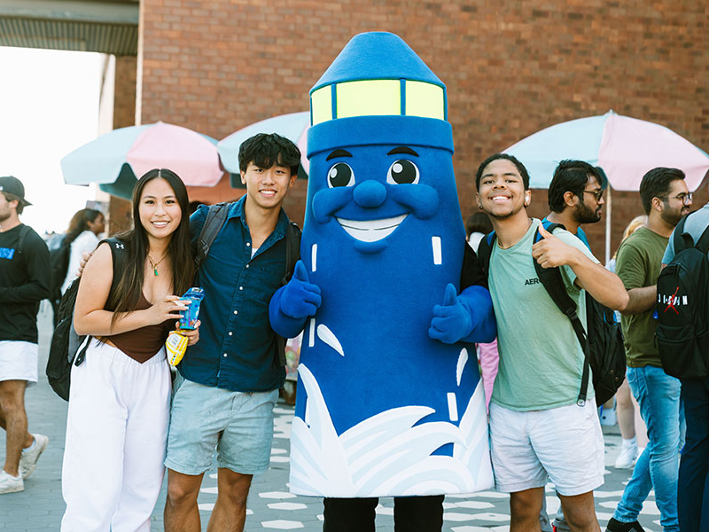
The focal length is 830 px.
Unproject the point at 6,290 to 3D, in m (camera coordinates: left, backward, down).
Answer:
(2.18, -5.21, 0.15)

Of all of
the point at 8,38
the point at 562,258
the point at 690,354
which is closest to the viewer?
the point at 562,258

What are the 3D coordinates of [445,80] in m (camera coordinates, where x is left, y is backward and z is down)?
(-1.14, -10.43, -2.33)

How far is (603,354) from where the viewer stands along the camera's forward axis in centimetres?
329

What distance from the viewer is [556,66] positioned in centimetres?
1060

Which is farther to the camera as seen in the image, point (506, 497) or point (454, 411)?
point (506, 497)

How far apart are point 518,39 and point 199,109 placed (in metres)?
4.10

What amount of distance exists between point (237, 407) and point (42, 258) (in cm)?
254

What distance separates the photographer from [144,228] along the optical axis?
344cm

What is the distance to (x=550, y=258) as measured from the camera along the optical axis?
120 inches

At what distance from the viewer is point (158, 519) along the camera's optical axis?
4835 mm

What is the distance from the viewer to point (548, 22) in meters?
10.6

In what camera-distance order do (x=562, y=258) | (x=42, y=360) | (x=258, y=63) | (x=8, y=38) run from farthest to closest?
(x=8, y=38) > (x=42, y=360) > (x=258, y=63) > (x=562, y=258)

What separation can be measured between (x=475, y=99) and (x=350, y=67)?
24.2 feet

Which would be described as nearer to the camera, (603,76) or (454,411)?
(454,411)

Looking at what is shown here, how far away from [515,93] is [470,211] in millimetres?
1627

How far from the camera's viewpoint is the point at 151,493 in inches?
134

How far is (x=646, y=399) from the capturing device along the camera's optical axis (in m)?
4.41

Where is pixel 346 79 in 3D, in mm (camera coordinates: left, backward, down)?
(30, -3328, -746)

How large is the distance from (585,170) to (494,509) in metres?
2.23

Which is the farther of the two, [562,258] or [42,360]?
[42,360]

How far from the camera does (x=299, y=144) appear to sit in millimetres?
7287

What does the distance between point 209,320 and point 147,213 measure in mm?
508
